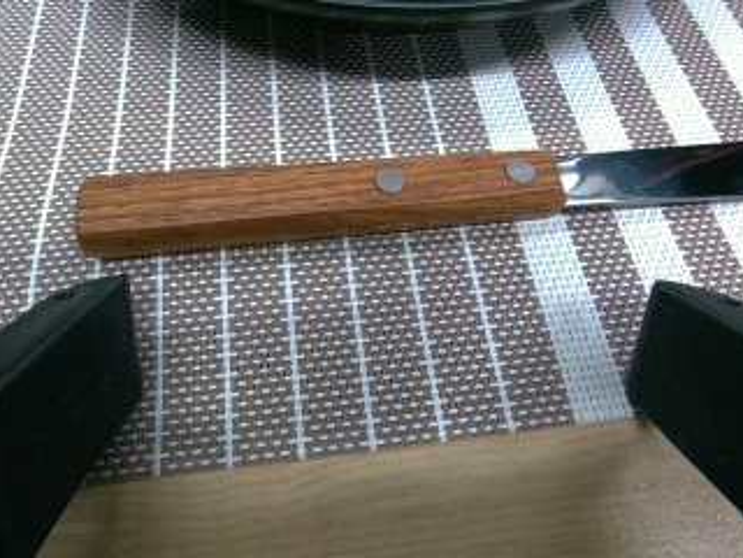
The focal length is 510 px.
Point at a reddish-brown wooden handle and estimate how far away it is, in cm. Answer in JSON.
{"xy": [191, 210], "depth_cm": 9.7}
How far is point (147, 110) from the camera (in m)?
0.122
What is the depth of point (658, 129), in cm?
12.1
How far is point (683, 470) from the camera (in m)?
0.087
